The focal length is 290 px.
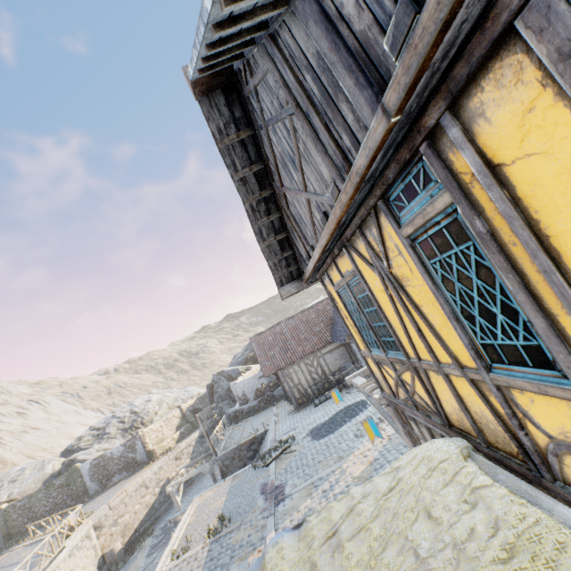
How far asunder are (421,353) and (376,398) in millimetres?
3327

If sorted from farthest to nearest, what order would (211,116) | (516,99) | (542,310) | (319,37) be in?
(211,116), (319,37), (542,310), (516,99)

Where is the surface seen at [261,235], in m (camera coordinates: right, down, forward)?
(-0.48, -1.02, 5.78)

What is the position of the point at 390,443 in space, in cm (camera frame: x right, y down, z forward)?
(367, 554, 998)

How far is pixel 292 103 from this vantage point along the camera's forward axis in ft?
9.14

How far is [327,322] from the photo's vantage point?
2211 cm

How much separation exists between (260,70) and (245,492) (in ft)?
46.7

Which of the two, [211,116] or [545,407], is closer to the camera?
[545,407]

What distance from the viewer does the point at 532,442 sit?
2311 millimetres

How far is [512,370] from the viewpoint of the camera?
2.14 meters

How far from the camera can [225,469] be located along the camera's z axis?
1867 cm

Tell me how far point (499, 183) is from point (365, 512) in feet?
10.5

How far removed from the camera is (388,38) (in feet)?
4.62

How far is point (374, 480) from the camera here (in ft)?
11.0

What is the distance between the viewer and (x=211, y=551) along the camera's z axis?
363 inches

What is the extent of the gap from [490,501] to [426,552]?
2.18 feet

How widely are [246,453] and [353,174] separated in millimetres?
20713

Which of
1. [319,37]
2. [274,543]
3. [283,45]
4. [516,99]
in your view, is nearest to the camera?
[516,99]

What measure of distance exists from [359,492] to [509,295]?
2.79 m

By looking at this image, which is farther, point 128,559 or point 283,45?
point 128,559

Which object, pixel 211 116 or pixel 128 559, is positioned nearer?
pixel 211 116

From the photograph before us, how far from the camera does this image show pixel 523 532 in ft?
6.55

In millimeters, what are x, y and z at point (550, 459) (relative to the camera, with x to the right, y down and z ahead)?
(2058, 1350, 2221)
